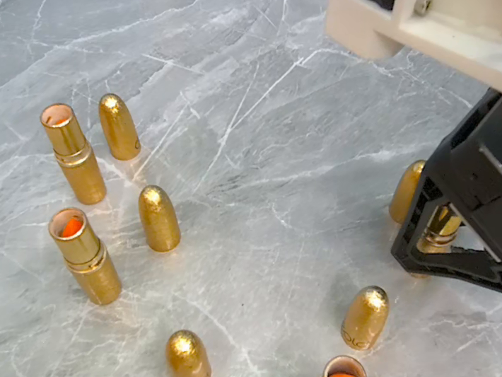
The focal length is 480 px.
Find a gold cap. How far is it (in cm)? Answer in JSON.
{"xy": [153, 203], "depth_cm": 24.4}
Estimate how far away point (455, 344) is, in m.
0.246
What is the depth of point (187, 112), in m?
0.325
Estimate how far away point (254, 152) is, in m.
0.308
